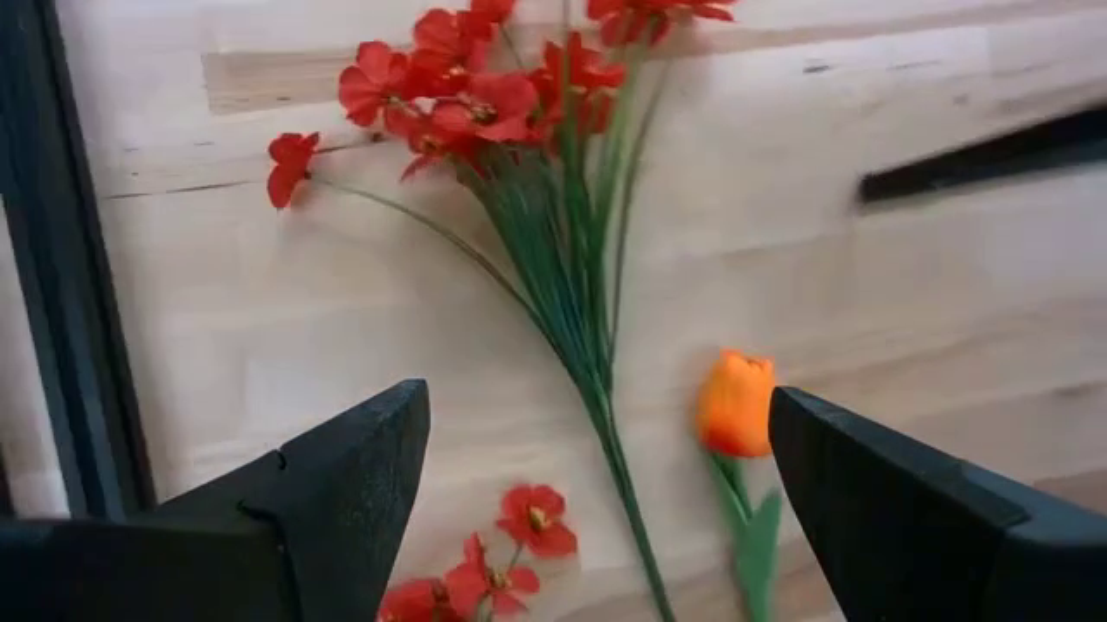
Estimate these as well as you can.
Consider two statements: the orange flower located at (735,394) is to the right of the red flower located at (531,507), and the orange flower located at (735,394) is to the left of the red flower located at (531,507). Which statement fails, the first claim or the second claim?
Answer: the second claim
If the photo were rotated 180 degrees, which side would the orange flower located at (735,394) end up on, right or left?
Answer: left
